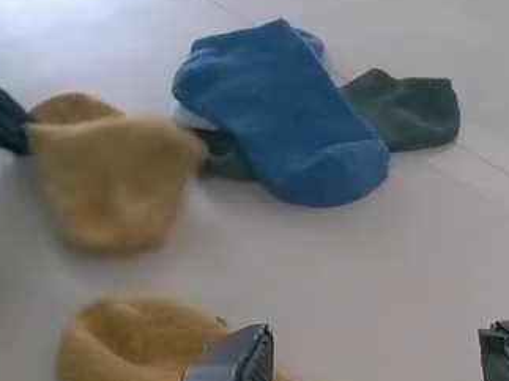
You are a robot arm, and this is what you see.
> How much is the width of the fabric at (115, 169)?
0.091 metres or so.
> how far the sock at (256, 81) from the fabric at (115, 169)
Around 0.105 metres, point to point.
